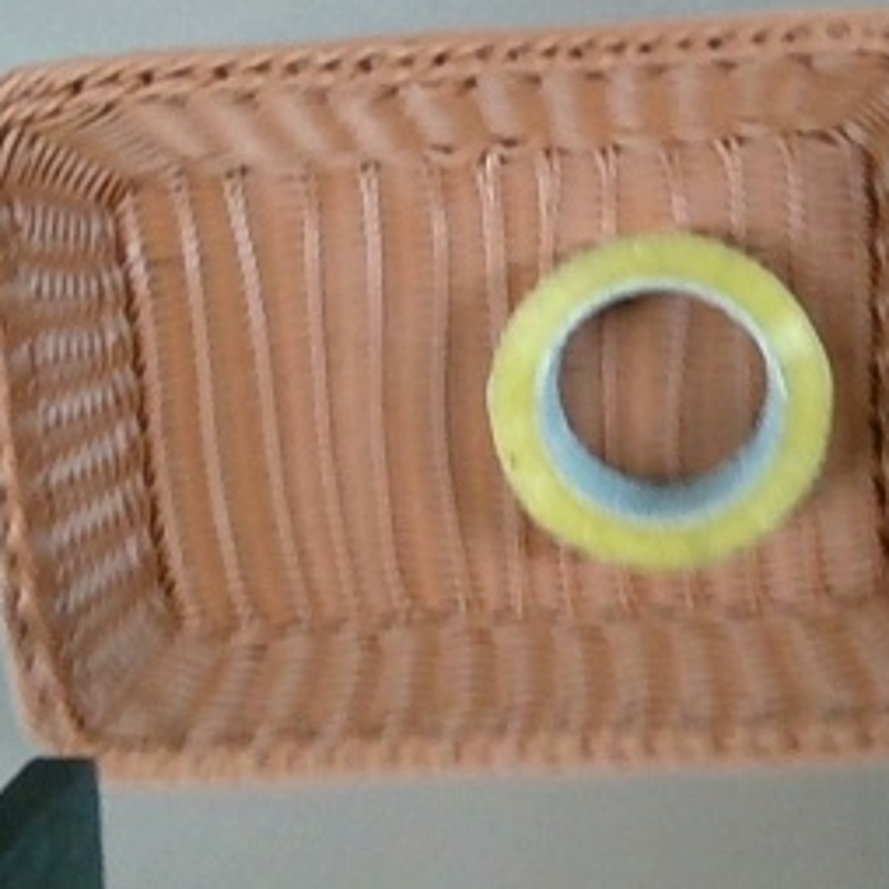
In terms of real-world dimensions, which object is larger, the basket at pixel 246,267 or the tape at pixel 603,512?
(1) the basket (2) the tape
Answer: (1)
If the robot picked up the tape at pixel 603,512, which horizontal direction would it need to carry it to reach the basket at pixel 246,267?
(1) right (2) left
Answer: (2)
In the image, does the tape at pixel 603,512 appear up or down from the basket at pixel 246,267?
(1) down (2) up
Answer: (1)
